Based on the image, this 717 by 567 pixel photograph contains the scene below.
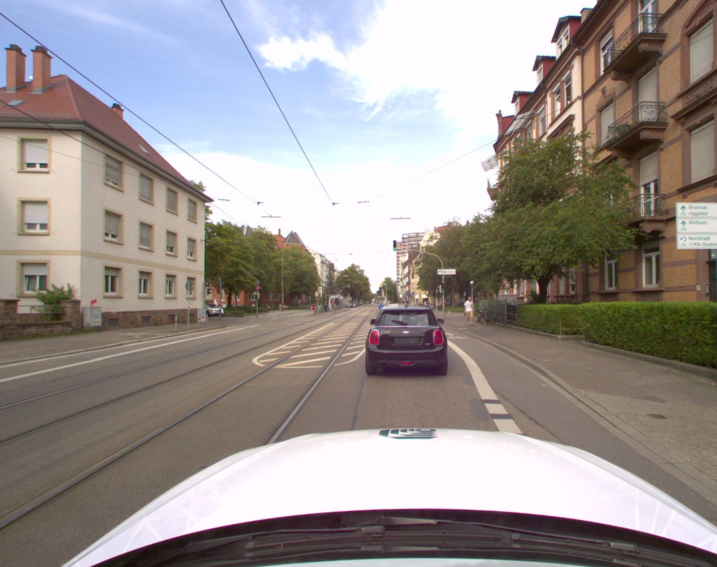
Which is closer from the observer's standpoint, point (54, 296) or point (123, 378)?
point (123, 378)

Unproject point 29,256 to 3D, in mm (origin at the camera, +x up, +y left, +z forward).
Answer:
(1240, 15762, 19413)

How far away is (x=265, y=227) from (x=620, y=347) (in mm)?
71546

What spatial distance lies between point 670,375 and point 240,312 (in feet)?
168

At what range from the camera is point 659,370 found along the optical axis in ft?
20.0

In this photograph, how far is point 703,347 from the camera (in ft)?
17.7

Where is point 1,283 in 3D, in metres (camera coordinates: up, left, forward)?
(-0.06, 17.02, 19.43)

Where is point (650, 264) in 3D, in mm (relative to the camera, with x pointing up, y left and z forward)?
(839, -12930, 13912)

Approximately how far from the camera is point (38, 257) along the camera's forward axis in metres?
19.4

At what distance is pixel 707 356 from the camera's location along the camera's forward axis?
17.6 ft

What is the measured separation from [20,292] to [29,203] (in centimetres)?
429

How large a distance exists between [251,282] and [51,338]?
111ft

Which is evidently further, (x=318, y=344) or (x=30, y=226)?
(x=30, y=226)

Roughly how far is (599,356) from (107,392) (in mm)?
10452

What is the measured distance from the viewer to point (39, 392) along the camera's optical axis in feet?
23.4

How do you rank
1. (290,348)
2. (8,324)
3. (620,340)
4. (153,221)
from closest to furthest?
(620,340) → (290,348) → (8,324) → (153,221)

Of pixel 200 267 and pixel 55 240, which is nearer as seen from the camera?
pixel 55 240

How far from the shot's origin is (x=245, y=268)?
50.7 meters

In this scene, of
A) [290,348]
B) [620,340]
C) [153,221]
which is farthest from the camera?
[153,221]

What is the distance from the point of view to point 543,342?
11022mm

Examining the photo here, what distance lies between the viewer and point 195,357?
10.9 meters

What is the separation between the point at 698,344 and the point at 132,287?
2596 cm

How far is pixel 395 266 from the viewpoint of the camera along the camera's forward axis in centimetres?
6374
